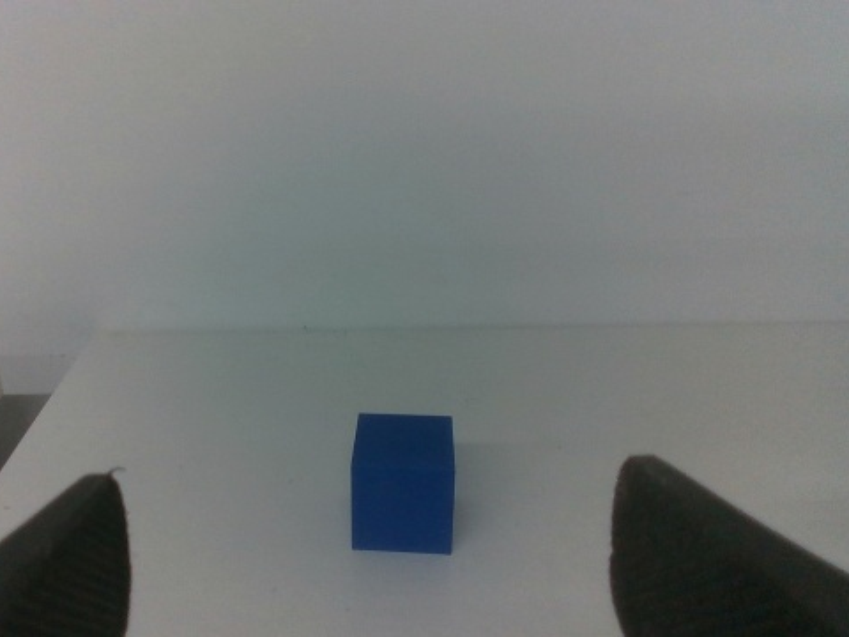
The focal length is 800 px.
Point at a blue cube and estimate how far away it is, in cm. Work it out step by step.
Location: (404, 482)
Endpoints: (399, 551), (405, 414)
Apparent size = √((405 − 399)² + (551 − 414)²) = 137 px
Real size ≈ 6.8 cm
Depth = focal length × real size / apparent size = 800 × 6.8 / 137 = 39.7 cm
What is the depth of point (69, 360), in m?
0.663
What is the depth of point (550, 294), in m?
0.634
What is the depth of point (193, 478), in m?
0.466
